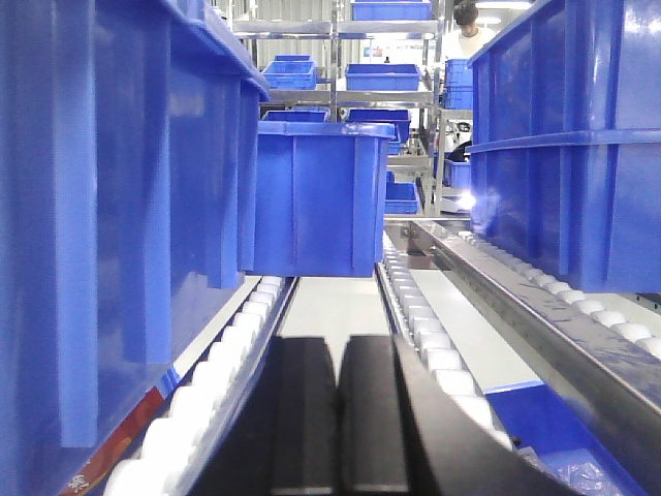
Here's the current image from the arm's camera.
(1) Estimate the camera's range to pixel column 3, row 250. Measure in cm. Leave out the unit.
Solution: 14.4
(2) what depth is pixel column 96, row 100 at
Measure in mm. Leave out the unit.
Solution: 193
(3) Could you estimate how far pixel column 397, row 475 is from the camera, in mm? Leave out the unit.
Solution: 71
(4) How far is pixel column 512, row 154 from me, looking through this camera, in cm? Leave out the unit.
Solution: 74.5
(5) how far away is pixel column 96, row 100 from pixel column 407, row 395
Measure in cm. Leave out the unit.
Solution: 16.4
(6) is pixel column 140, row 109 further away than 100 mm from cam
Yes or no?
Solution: yes
